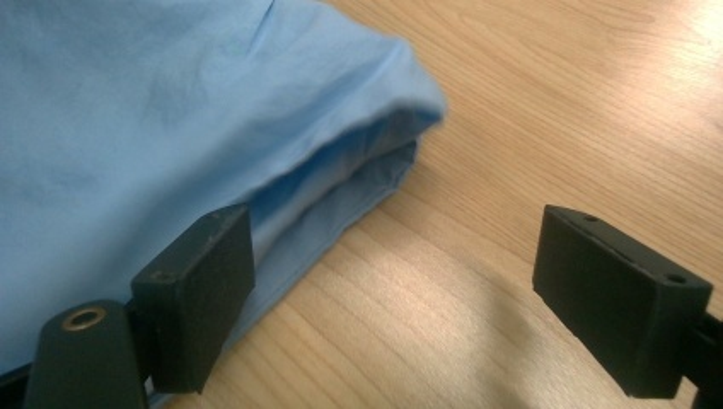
Of the spot at (573, 38) and the spot at (285, 297), the one sitting further away is the spot at (573, 38).
Straight-line distance, the spot at (98, 184) to the spot at (108, 82): 4.8 cm.
Comparing the spot at (98, 184) with the spot at (108, 82), the nearer to the camera is the spot at (98, 184).
